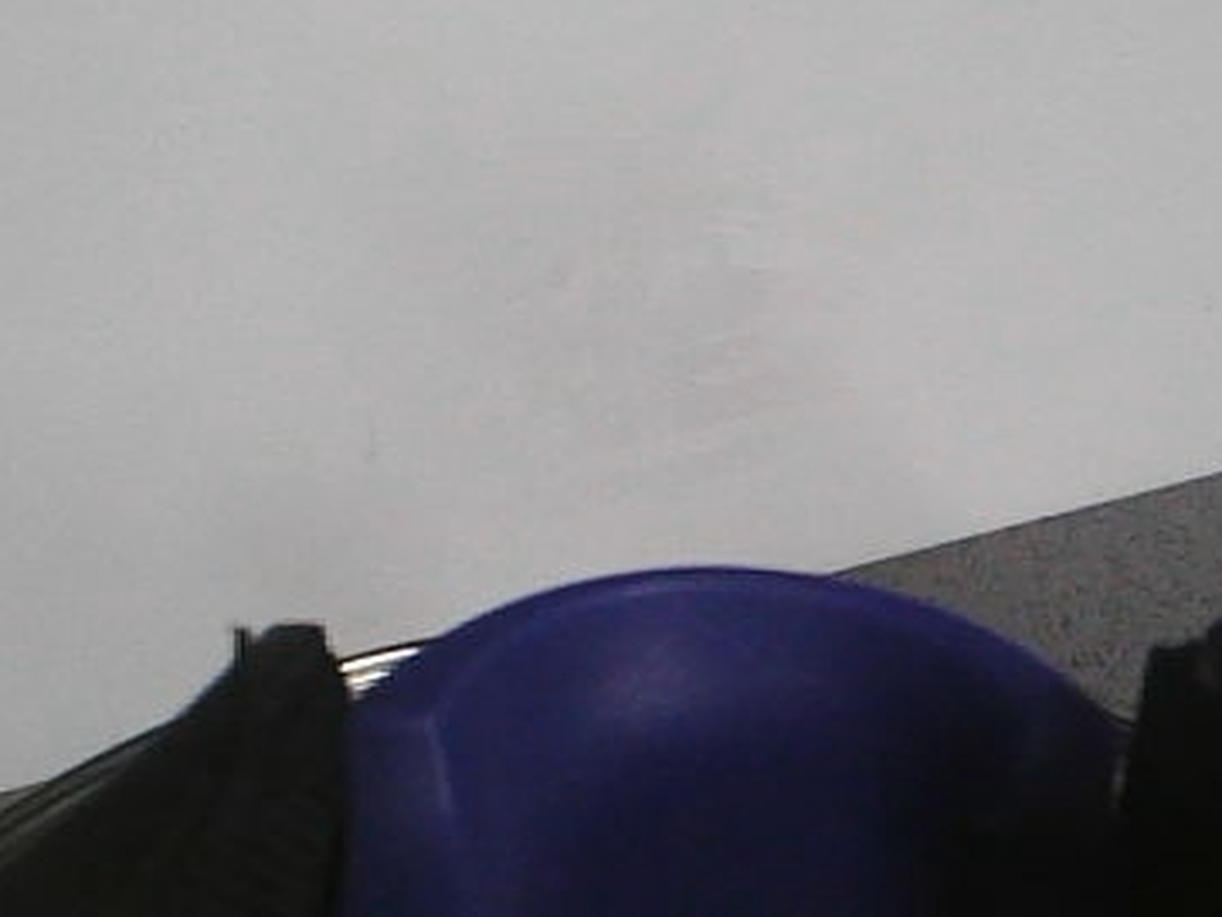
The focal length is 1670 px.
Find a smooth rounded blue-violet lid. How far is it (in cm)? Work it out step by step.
Pixel: (731, 864)
Edges: (347, 866), (1118, 866)
Span in the image = 1118 − 347 = 771 px
Physical span ≈ 5.0 cm
Depth = focal length × physical span / span in the image = 1670 × 5.0 / 771 = 10.8 cm
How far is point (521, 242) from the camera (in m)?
0.378
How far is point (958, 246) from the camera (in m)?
0.431
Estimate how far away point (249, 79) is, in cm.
33.7
